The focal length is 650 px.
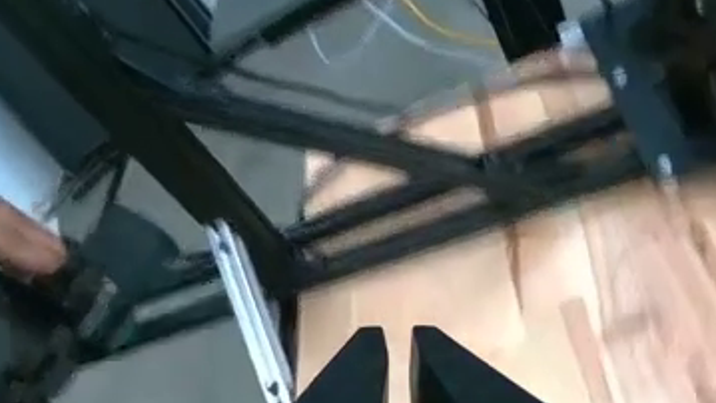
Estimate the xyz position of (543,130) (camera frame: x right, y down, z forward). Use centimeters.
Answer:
(15.2, -5.7, 53.9)

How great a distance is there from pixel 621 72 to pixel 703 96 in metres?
0.093

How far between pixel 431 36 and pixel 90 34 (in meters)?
2.018

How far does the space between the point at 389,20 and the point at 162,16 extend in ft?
3.527

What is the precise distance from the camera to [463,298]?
1.610 ft

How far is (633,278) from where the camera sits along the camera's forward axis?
43.6cm

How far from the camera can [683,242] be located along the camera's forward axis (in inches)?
17.20

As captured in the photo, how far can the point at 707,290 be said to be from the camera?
407mm

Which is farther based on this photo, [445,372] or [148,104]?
[148,104]

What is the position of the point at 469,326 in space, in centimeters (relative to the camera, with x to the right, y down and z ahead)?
(8.1, 9.1, 47.0)

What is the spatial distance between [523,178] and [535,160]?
2.9cm

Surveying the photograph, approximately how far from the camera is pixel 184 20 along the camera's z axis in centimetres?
297.1

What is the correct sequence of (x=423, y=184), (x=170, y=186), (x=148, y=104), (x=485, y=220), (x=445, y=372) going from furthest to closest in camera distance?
(x=423, y=184), (x=485, y=220), (x=170, y=186), (x=148, y=104), (x=445, y=372)

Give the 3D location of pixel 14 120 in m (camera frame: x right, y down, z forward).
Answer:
(-1.519, -0.356, 2.836)

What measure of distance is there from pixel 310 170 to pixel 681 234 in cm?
36.8

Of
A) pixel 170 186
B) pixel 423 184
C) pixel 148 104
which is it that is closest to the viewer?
pixel 148 104

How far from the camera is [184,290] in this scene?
64.3 cm

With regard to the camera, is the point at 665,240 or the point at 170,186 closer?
the point at 665,240

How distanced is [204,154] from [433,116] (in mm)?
261

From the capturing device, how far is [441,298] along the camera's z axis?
50.0 centimetres

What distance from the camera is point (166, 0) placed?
9.502 ft

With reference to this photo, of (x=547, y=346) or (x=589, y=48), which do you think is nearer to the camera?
(x=547, y=346)

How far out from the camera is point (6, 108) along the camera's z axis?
2.812 m
